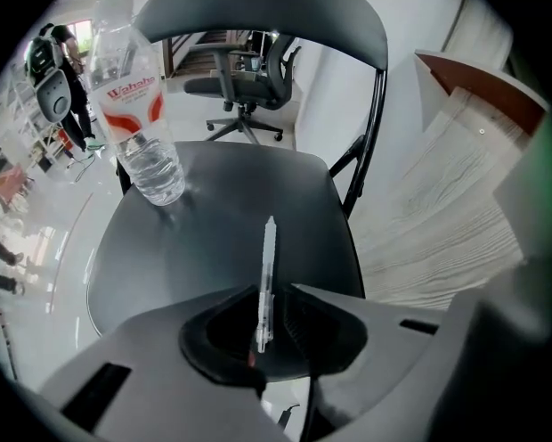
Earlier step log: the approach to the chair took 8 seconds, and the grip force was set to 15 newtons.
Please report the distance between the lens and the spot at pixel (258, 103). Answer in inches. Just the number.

24.0

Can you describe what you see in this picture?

A gripper is at a slim, pen-like object over a black chair seat that also has a clear water bottle on it, with an office chair and a person in the background.

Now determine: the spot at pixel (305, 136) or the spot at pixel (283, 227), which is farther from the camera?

spot at pixel (305, 136)

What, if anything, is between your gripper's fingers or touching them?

A clear, whitish pen

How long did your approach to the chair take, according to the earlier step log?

8 seconds

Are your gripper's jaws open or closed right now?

The jaws are nearly closed, with only a narrow gap around a slim object.

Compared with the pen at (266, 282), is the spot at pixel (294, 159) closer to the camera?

no

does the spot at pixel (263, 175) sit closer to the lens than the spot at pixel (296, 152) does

yes

